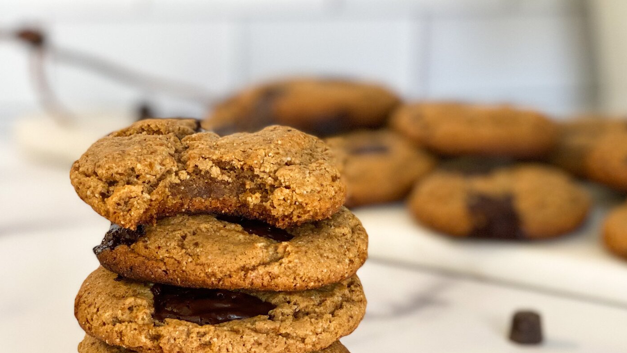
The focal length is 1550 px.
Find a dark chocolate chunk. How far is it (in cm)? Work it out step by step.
Location: (205, 304)
Edge pixels: (154, 302), (272, 308)
Apparent size = √((272 − 154)² + (308 − 302)²) = 118 px
Physical size ≈ 3.2 cm
Depth = focal length × physical size ÷ apparent size = 1550 × 3.2 ÷ 118 = 42.0 cm
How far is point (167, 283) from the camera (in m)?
0.412
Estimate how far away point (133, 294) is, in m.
0.415
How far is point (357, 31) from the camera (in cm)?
88.8
